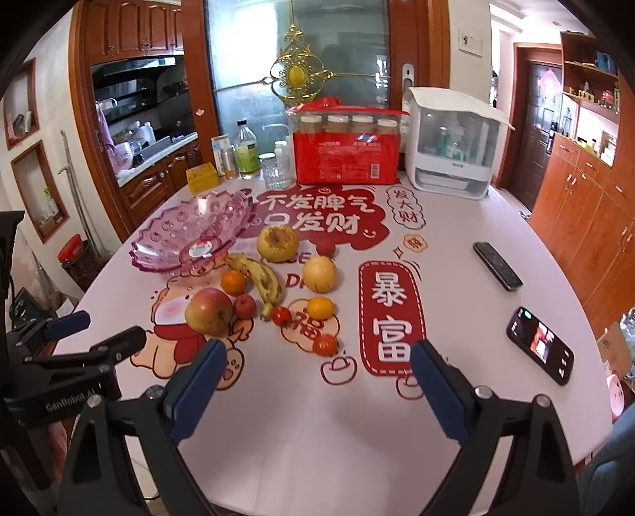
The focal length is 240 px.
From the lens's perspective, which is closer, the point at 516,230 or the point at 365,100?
the point at 516,230

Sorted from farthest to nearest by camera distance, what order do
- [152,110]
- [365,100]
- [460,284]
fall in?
[152,110]
[365,100]
[460,284]

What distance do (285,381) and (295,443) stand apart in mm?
78

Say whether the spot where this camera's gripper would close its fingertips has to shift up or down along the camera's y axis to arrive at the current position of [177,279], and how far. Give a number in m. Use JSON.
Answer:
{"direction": "up", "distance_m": 0.025}

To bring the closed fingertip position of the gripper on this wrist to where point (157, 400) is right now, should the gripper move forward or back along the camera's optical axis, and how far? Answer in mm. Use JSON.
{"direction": "back", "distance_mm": 66}

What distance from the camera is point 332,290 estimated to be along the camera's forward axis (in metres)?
0.370

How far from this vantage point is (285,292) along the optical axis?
0.371 m

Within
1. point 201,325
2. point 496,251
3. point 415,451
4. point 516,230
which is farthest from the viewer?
point 516,230

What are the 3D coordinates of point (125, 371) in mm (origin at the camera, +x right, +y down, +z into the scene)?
(-299, 151, 263)

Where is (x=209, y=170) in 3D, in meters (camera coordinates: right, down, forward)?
(-0.372, -0.352, 0.714)

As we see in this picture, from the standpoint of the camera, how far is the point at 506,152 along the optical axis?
2.089 metres

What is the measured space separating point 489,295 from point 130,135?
2079mm

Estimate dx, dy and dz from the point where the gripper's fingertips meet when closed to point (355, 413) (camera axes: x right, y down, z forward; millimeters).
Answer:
(40, 120, 108)

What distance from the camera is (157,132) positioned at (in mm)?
1406

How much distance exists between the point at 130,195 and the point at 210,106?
92.7cm

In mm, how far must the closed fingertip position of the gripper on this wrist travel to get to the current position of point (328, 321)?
204

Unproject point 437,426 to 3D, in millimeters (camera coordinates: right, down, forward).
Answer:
(136, 175, 212)

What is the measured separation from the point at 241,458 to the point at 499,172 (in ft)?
11.797

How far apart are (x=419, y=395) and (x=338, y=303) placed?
172 mm

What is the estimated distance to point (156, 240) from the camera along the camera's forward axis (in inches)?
17.24

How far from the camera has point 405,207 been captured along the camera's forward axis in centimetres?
54.7

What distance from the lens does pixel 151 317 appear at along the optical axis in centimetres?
34.0

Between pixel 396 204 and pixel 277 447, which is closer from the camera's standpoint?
pixel 277 447

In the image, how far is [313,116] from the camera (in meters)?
0.525

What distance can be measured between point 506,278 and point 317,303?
342 millimetres

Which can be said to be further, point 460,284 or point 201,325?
point 460,284

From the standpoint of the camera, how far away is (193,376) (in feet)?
0.261
